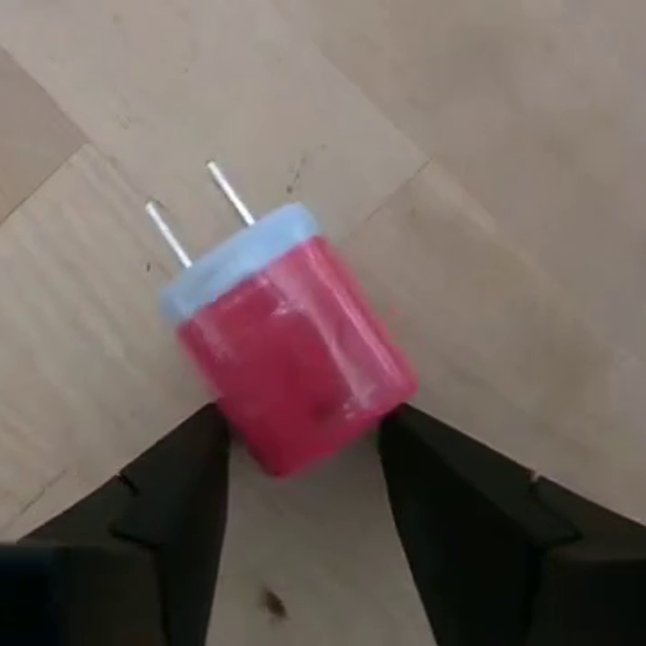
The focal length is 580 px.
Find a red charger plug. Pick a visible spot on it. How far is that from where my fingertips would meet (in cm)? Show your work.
Where the fingertips would meet: at (306, 424), depth: about 10.9 cm
Red charger plug: at (289, 359), depth: about 8.7 cm
Forward = object depth - fingertip depth = 8.7 - 10.9 = -2.2 cm
Right of the fingertips: about -0.5 cm
Down from the fingertips: about -1.3 cm
Straight-line distance = sqrt(forward^2 + right^2 + down^2) = sqrt((-2.2)^2 + (-0.5)^2 + (-1.3)^2) = 2.6 cm
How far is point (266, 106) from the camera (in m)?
0.12
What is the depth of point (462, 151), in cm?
11.6
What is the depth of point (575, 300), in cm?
11.1
